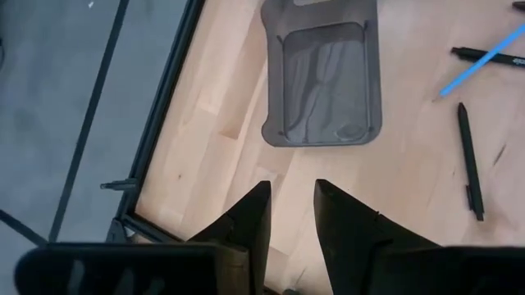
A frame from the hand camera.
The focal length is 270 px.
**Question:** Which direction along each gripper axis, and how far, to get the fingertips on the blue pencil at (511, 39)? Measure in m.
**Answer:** Right 0.286 m, up 0.072 m, forward 0.249 m.

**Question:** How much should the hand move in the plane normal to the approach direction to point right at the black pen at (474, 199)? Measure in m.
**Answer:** Right 0.244 m, down 0.111 m.

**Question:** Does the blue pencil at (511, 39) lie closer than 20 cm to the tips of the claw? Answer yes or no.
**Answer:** No.

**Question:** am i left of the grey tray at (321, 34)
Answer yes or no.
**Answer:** Yes.

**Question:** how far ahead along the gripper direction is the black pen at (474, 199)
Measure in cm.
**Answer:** Roughly 18.4 cm.

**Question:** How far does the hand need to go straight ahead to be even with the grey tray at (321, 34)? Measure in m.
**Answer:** Roughly 0.336 m.

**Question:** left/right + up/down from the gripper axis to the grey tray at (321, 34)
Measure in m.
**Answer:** Right 0.074 m, up 0.084 m.

